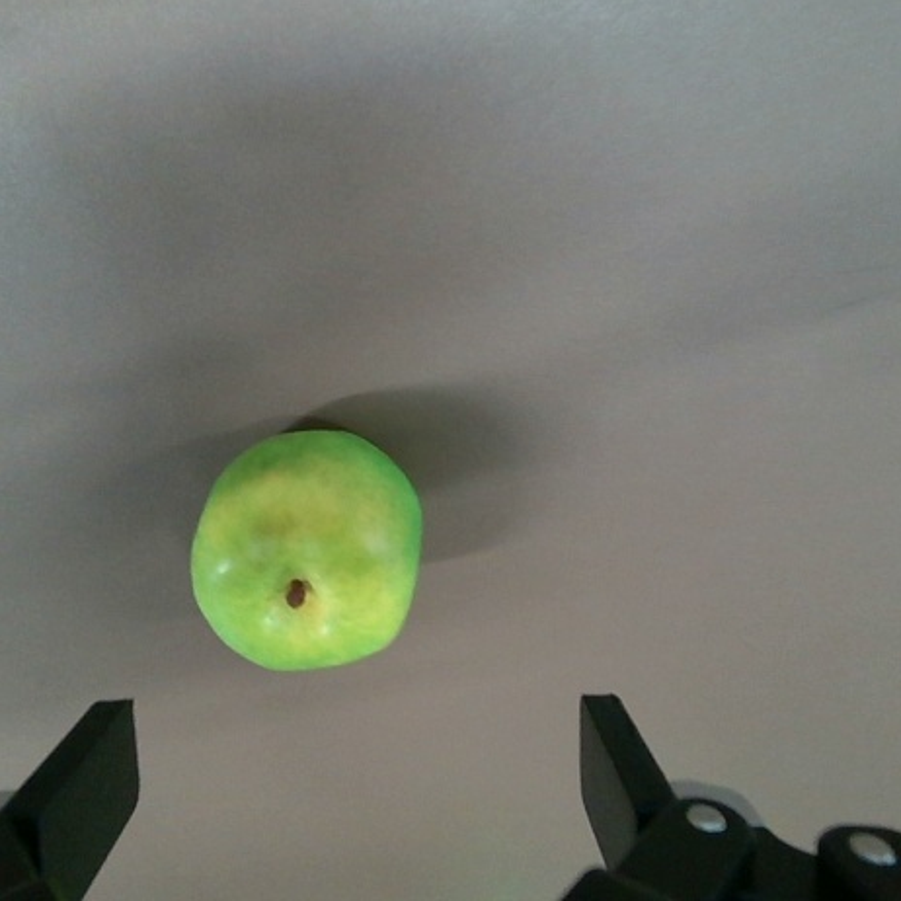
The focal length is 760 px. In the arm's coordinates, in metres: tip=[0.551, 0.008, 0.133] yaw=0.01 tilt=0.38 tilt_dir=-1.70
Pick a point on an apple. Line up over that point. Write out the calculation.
Apple: at (305, 574)
Going straight down, the gripper lands at: (390, 462)
Gap right in the image ≈ -0.025 m
Gap up in the image ≈ -0.023 m
Image right, in the arm's axes = (cos(yaw), sin(yaw)) = (cos(0.01), sin(0.01)) = (1.000, 0.010)
Image up, in the arm's axes = (-sin(yaw), cos(yaw)) = (-0.010, 1.000)
Move = gap right × image right + gap up × image up = -0.025 × (1.000, 0.010) + (-0.023) × (-0.010, 1.000) = (-0.025, -0.023) m
Goal = tip + move = (0.551, 0.008) + (-0.025, -0.023) = (0.526, -0.015) m
Length of the move = √((-0.025)² + (-0.023)²) = 0.034 m
Lined up already (within 0.02 m)? 0.034 ≥ 0.02, so no
